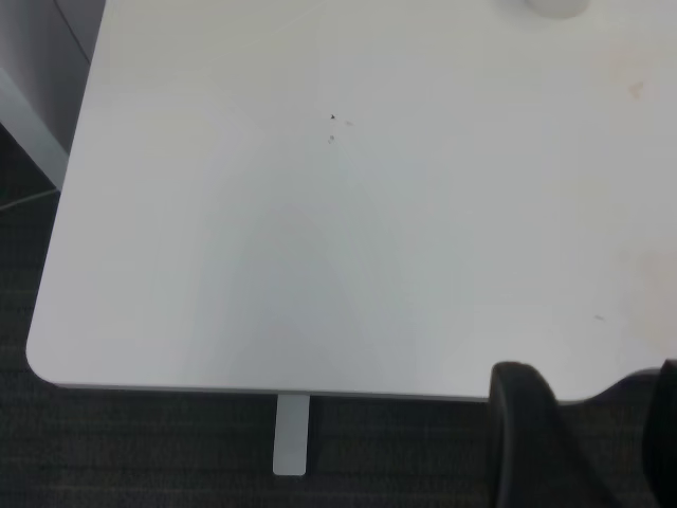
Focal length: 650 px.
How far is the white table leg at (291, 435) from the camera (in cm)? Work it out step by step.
Real span ≈ 6.3 cm
Endpoints: (275, 434), (307, 436)
Span in the image = √((307 − 275)² + (436 − 434)²) = 32 px
Distance from the camera = focal length × real span / span in the image = 650 × 6.3 / 32 = 128.0 cm
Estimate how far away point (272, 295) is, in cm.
49.9
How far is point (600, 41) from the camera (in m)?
0.59
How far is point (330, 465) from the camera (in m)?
1.29
